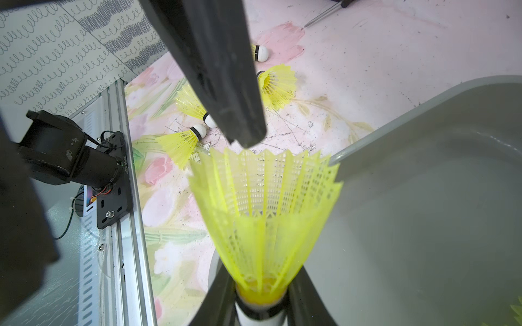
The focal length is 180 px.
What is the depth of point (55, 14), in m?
0.400
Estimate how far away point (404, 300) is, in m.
0.172
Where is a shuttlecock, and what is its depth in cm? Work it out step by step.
Location: (178, 143)
Opposite edges: (167, 154), (203, 125)
Size in the image = sqrt((203 - 167)^2 + (154 - 125)^2) = 46 px
True size ≈ 7.4 cm
Depth = focal length * true size / size in the image = 180 * 7.4 / 46 = 29.0 cm
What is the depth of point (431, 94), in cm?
23.5
